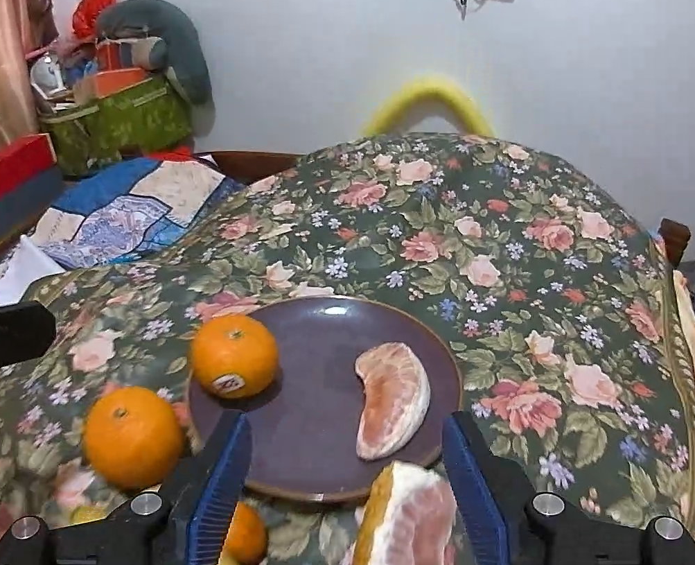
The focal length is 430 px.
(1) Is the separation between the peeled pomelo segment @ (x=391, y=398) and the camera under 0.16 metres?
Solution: no
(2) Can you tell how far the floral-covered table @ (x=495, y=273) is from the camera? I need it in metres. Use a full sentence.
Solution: The picture puts the floral-covered table @ (x=495, y=273) at a depth of 0.434 metres.
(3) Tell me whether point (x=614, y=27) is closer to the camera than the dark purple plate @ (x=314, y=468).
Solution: no
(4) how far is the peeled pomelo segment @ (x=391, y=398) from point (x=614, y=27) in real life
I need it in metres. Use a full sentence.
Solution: Going straight from point (x=614, y=27) to the peeled pomelo segment @ (x=391, y=398) covers 1.352 metres.
